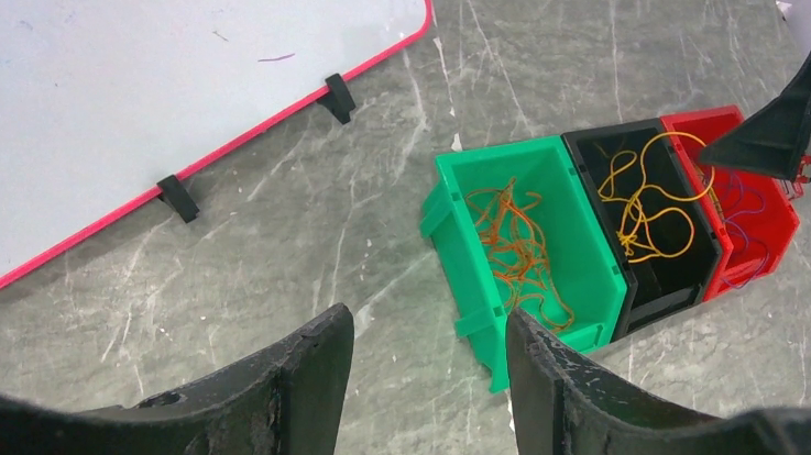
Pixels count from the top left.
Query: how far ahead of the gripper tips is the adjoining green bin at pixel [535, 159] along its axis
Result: Estimated 235 mm.
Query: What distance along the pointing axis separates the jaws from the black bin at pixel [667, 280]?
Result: 200 mm or so.
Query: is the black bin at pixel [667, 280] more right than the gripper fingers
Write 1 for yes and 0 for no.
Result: 1
